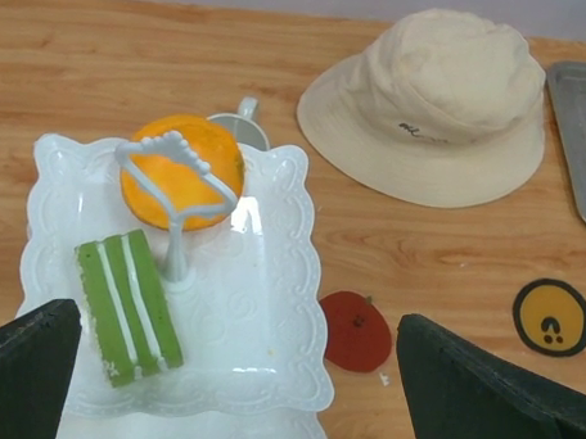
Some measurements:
Operator: Say the depth of the spot at pixel (365,298).
Robot: 22 inches
Operator: In terms of distance to the camera, which is greater: the spot at pixel (265,221) or the spot at pixel (581,18)?
Robot: the spot at pixel (581,18)
Operator: From where the camera stands, is the spot at pixel (234,419) or the spot at pixel (461,203) closer?
Robot: the spot at pixel (234,419)
Operator: Distance of the spot at pixel (176,22) from the lens?
Robot: 28 inches
